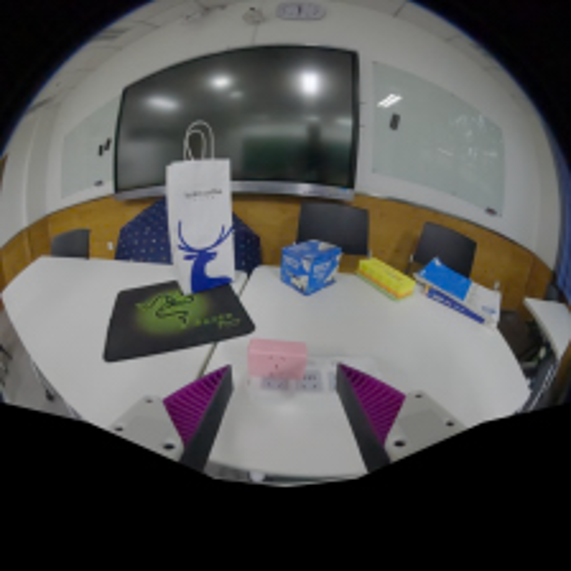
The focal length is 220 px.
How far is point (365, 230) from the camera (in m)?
1.241
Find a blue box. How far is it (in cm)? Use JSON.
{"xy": [309, 266], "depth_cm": 46.5}
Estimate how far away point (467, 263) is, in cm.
106.8
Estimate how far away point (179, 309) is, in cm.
42.2
